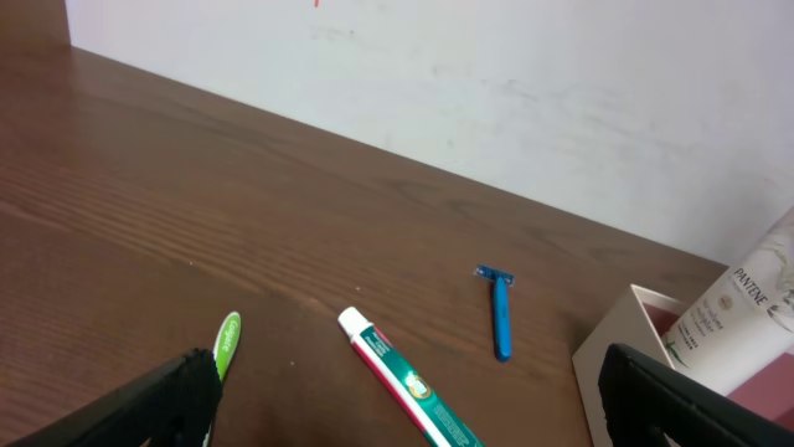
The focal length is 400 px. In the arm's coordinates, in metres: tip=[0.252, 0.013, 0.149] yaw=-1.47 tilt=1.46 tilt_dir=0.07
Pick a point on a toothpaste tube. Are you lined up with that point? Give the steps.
Toothpaste tube: pixel (403, 385)
Where the gripper would land if it went straight down: below the picture
Gap right in the picture ≈ 0.049 m
Gap up in the picture ≈ 0.104 m
Picture right, in the arm's axes = (cos(yaw), sin(yaw)) = (cos(-1.47), sin(-1.47)) = (0.101, -0.995)
Picture up, in the arm's axes = (-sin(yaw), cos(yaw)) = (0.995, 0.101)
Move = gap right * picture right + gap up * picture up = 0.049 * (0.101, -0.995) + 0.104 * (0.995, 0.101) = (0.108, -0.038) m
New position = tip + move = (0.252, 0.013) + (0.108, -0.038) = (0.360, -0.025) m
Distance to move = sqrt(0.108^2 + (-0.038)^2) = 0.114 m
Lined up (within 0.02 m)? 0.114 >= 0.02, so no
